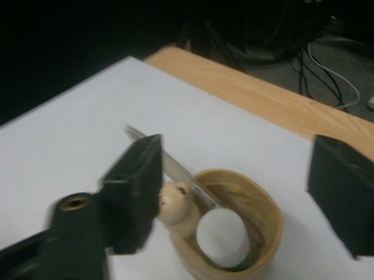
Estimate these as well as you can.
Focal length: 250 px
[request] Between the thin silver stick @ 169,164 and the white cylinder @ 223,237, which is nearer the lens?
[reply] The white cylinder.
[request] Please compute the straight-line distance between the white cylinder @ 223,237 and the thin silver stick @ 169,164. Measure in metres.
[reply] 0.054 metres.
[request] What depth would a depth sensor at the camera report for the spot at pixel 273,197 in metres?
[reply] 0.249 metres.
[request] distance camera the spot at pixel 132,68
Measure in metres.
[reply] 0.458 metres.
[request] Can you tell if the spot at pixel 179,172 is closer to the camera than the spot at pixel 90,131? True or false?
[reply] True.
